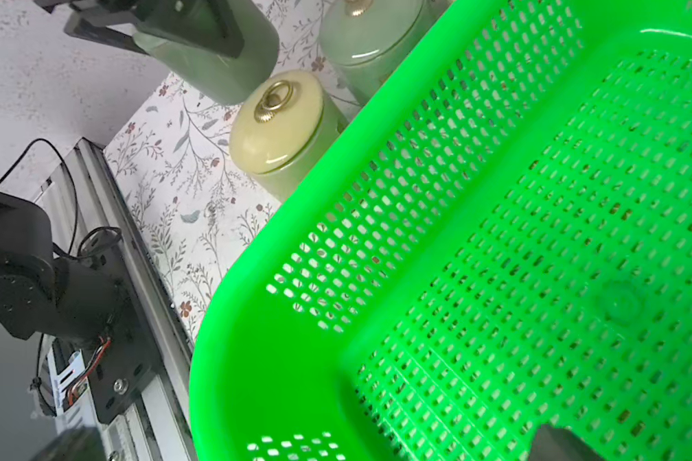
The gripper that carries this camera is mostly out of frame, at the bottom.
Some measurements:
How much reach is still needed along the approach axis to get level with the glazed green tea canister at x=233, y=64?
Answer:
10.3 inches.
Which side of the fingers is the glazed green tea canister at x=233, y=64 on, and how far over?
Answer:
Left 2.4 inches.
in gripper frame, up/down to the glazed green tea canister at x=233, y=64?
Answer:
Up 0.8 inches.
